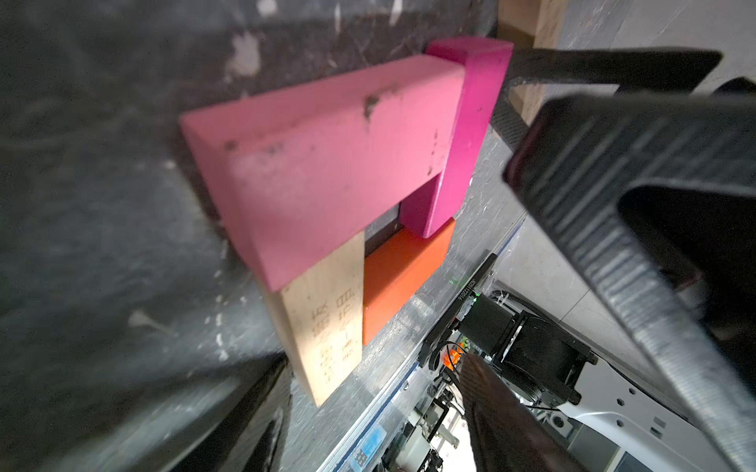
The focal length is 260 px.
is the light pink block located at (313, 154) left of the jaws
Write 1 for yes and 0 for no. 1
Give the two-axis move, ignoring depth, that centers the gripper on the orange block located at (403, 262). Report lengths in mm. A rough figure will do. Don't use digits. Ten millimetres right, thirty-two millimetres up.
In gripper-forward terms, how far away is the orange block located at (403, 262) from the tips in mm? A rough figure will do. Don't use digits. Twenty-one millimetres.
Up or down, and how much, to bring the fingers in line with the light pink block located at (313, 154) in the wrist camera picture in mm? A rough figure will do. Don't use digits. Seventy-eight millimetres up.
